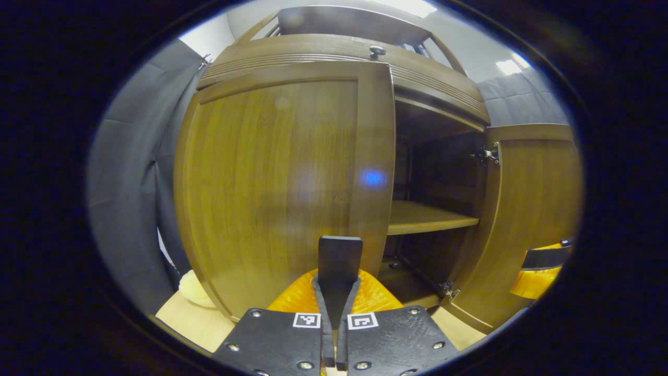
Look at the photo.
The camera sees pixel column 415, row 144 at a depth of 554 millimetres.
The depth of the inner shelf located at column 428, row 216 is 319 millimetres.
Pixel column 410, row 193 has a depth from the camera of 604 millimetres.
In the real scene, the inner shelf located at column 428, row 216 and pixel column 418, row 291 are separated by 326 millimetres, point to point.
